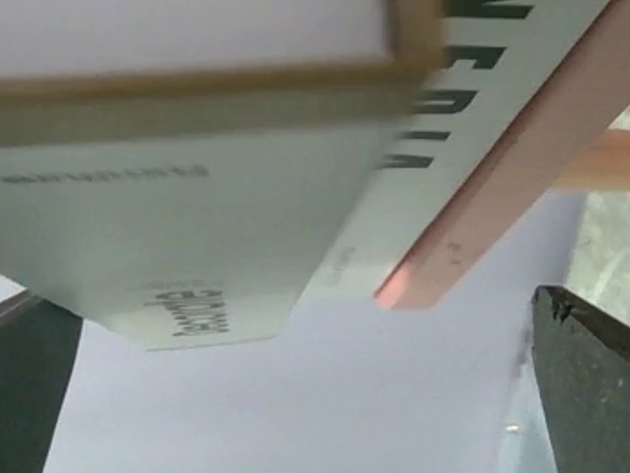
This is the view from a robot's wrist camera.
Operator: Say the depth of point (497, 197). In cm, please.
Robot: approximately 17.3 centimeters
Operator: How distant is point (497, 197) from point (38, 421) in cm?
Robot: approximately 10.3 centimeters
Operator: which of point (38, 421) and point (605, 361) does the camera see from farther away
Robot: point (38, 421)
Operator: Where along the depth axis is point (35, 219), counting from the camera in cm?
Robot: approximately 7.7 centimeters
